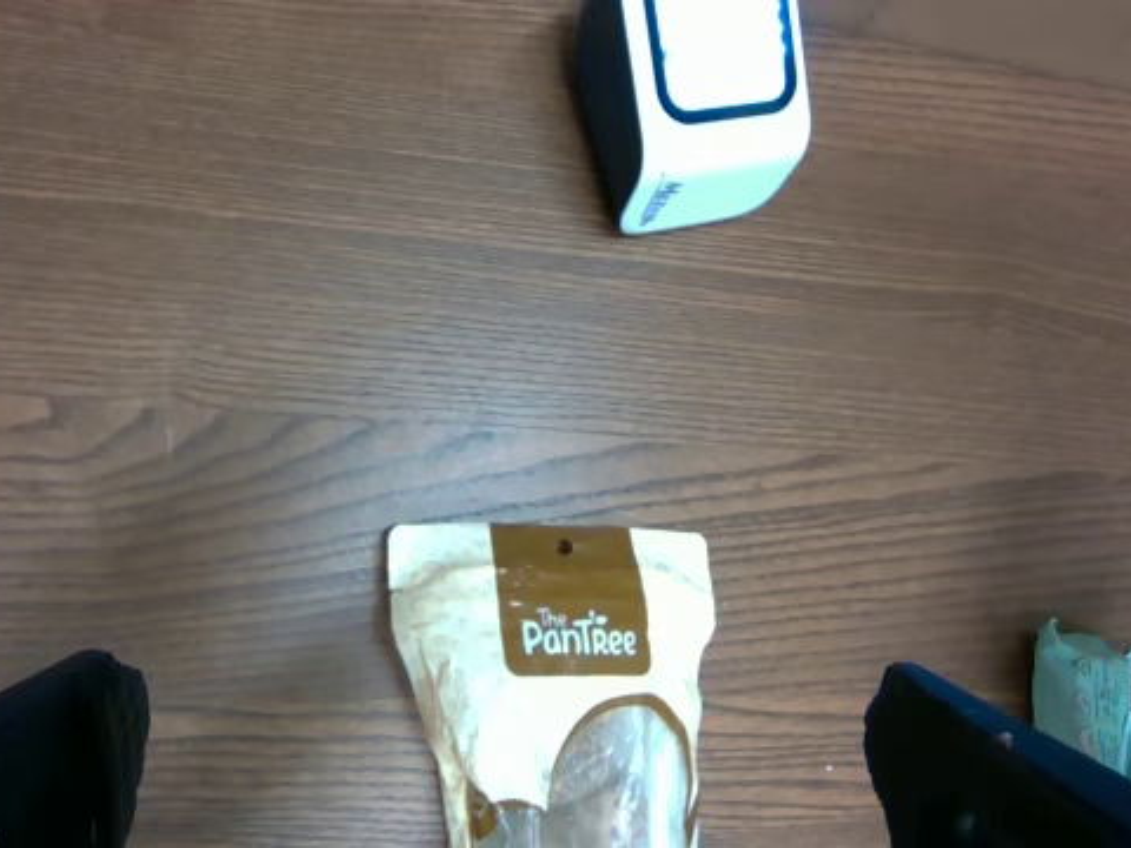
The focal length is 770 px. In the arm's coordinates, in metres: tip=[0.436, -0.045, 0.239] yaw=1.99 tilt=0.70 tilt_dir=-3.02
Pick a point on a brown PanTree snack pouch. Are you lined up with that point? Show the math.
Brown PanTree snack pouch: pixel (552, 615)
Where the gripper would land if lowered straight down: (358, 617)
Error right in the image ≈ 0.077 m
Error up in the image ≈ 0.003 m
Image right, in the arm's axes = (cos(yaw), sin(yaw)) = (cos(1.99), sin(1.99)) = (-0.407, 0.913)
Image up, in the arm's axes = (-sin(yaw), cos(yaw)) = (-0.913, -0.407)
Move = error right × image right + error up × image up = 0.077 × (-0.407, 0.913) + 0.003 × (-0.913, -0.407) = (-0.034, 0.069) m
Goal = tip + move = (0.436, -0.045) + (-0.034, 0.069) = (0.402, 0.024) m
Distance to move = √((-0.034)² + 0.069²) = 0.077 m
Lined up (within 0.02 m)? 0.077 ≥ 0.02, so no
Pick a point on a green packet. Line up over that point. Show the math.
Green packet: pixel (1096, 686)
Where the gripper would land if lowered straight down: (358, 617)
Error right in the image ≈ 0.353 m
Error up in the image ≈ -0.030 m
Image right, in the arm's axes = (cos(yaw), sin(yaw)) = (cos(1.99), sin(1.99)) = (-0.407, 0.913)
Image up, in the arm's axes = (-sin(yaw), cos(yaw)) = (-0.913, -0.407)
Move = error right × image right + error up × image up = 0.353 × (-0.407, 0.913) + (-0.030) × (-0.913, -0.407) = (-0.116, 0.334) m
Goal = tip + move = (0.436, -0.045) + (-0.116, 0.334) = (0.320, 0.289) m
Distance to move = √((-0.116)² + 0.334²) = 0.354 m
Lined up before moving (within 0.02 m)? 0.354 ≥ 0.02, so no
